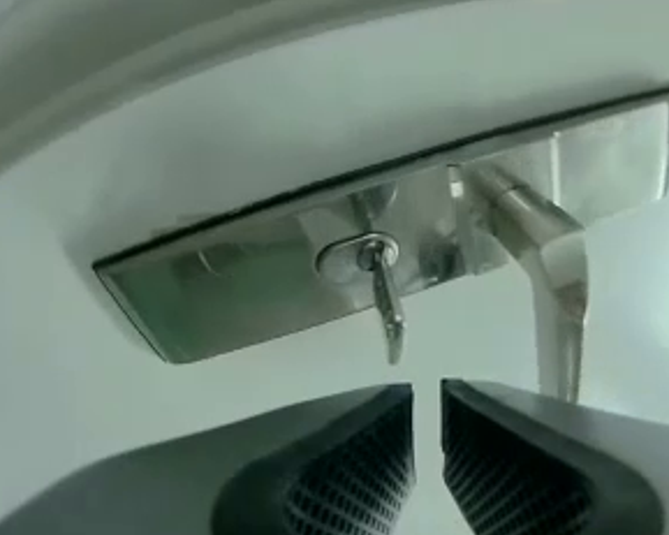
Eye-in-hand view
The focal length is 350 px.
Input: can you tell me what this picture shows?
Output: a gripper with two dark, textured fingertips is in front of a pale surface with a shiny metal plate that has a key in a keyhole and a lever handle.
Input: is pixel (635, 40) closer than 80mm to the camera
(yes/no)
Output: No.
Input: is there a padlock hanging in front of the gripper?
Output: no, there's no padlock hanging there.
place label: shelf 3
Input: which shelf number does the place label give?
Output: shelf 3
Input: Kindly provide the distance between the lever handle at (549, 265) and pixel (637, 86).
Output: Pixel (637, 86) lies at a distance from the lever handle at (549, 265) of about 125mm.
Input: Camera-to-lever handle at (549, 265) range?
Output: The depth of the lever handle at (549, 265) is 112mm.
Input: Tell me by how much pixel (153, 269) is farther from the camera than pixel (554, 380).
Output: Measured from the camera, pixel (153, 269) sits behind pixel (554, 380) by 30mm.
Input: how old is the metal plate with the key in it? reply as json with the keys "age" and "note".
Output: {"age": null, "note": "can't tell the plate's age from a photo"}
